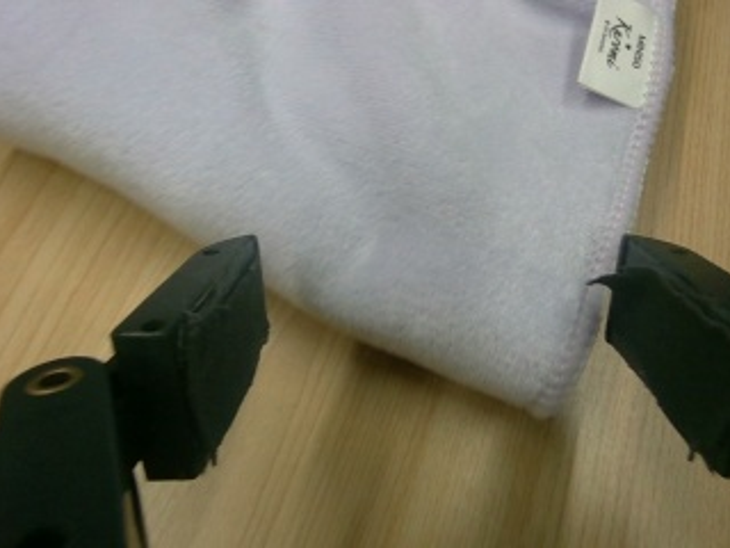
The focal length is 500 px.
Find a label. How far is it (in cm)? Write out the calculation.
Location: (623, 53)
Edge pixels: (586, 41), (652, 59)
Apparent span = √((652 − 586)² + (59 − 41)²) = 68 px
Physical span ≈ 2.1 cm
Distance from the camera = focal length × physical span ÷ apparent span = 500 × 2.1 ÷ 68 = 15.4 cm
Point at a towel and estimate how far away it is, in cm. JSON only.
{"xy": [375, 172], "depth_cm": 13.9}
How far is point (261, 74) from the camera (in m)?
0.14
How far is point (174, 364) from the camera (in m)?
0.07
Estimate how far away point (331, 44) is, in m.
0.15
